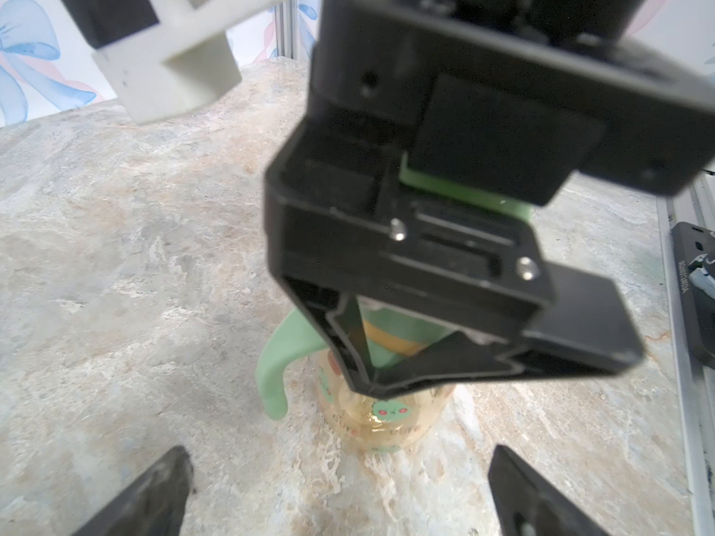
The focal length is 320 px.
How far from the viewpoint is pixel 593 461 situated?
0.186 metres

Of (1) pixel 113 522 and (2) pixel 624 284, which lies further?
(2) pixel 624 284

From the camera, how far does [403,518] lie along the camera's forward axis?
0.155 metres

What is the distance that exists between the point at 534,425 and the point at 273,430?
0.157 m

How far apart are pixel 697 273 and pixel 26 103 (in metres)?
0.789

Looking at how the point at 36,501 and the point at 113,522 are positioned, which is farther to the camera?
the point at 36,501

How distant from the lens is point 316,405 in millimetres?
187

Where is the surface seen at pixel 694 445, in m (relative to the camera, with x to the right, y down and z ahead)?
(0.205, 0.102, 0.201)

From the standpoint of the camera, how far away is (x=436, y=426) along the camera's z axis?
18.7 cm

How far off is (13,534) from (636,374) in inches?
14.52

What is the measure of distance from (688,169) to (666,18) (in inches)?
22.21

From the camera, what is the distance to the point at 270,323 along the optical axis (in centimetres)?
22.5

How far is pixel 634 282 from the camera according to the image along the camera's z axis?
301 millimetres

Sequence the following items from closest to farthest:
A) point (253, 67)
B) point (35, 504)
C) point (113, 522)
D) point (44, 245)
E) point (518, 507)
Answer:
1. point (113, 522)
2. point (518, 507)
3. point (35, 504)
4. point (44, 245)
5. point (253, 67)

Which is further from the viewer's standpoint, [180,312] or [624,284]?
[624,284]

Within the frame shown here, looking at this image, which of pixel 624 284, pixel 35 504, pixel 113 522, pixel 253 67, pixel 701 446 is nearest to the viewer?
pixel 113 522

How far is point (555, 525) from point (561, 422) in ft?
0.527

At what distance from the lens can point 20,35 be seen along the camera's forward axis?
38.5 cm

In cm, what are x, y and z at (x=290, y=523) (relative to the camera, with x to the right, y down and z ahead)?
(-3.2, 11.5, 14.7)

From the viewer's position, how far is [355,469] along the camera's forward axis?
0.548ft

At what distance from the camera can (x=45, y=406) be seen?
0.169m

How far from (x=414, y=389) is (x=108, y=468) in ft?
0.546

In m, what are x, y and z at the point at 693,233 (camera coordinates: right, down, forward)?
(0.355, -0.034, 0.356)
